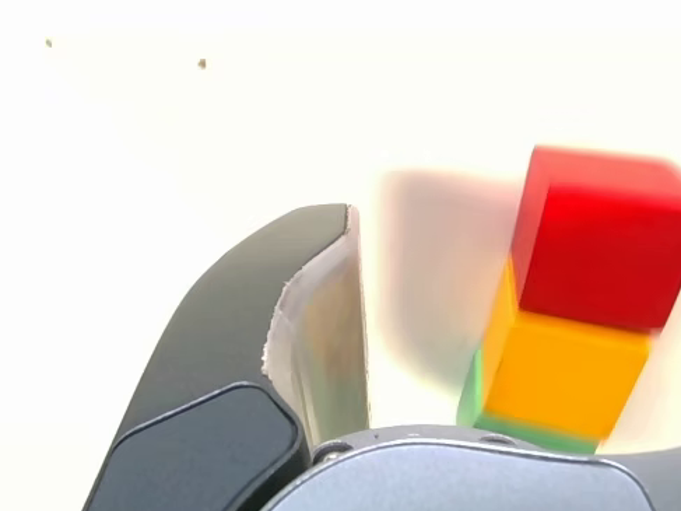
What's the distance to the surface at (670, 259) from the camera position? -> 14 centimetres.
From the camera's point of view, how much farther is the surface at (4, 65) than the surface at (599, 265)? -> 6 centimetres.
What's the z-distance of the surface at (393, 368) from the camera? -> 22 centimetres.
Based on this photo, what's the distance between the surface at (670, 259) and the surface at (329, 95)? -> 11 centimetres.
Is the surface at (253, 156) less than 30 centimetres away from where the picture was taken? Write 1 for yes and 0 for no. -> 1
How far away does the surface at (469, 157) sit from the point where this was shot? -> 18 centimetres.
